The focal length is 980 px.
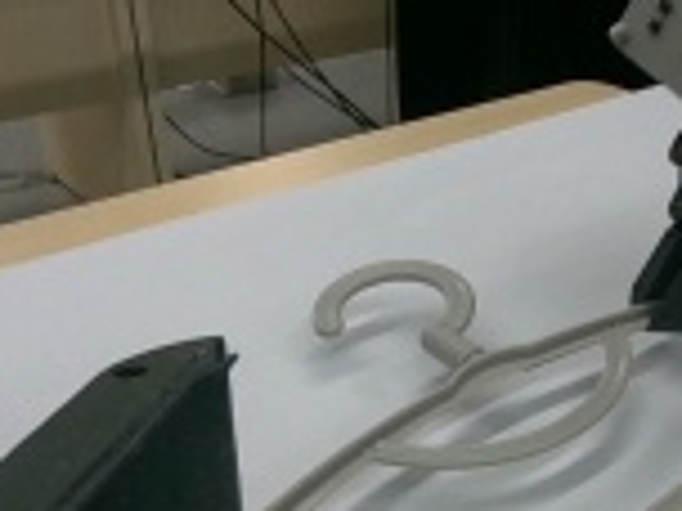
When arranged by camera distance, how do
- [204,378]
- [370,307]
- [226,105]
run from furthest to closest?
[226,105], [370,307], [204,378]

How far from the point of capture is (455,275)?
0.429 m

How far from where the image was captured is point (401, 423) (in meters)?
0.352

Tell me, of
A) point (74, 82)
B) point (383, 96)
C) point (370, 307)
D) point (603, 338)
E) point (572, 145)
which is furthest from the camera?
point (383, 96)

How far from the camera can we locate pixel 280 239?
1.672 ft

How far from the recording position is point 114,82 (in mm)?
1799

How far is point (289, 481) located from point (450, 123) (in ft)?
1.369

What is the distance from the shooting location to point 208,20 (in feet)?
5.968

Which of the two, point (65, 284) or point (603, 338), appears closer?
point (603, 338)

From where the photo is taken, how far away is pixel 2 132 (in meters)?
2.590

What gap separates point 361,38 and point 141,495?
1947mm

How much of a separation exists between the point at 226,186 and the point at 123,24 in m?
1.219

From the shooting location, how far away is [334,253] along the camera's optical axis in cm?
49.4

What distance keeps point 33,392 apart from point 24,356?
29 mm

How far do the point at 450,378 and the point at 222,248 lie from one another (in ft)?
0.560

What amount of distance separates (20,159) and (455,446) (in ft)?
7.589

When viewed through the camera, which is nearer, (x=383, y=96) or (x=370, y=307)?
(x=370, y=307)

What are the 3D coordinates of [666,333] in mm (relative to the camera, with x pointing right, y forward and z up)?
(142, 407, -34)

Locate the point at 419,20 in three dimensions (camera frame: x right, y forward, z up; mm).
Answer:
(130, 1578, 373)

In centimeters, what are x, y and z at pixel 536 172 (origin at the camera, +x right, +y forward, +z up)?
(11.8, 58.0, 5.0)

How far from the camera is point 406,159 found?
0.606 meters

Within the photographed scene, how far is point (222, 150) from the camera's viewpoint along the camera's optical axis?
2.340m

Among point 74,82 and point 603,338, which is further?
point 74,82
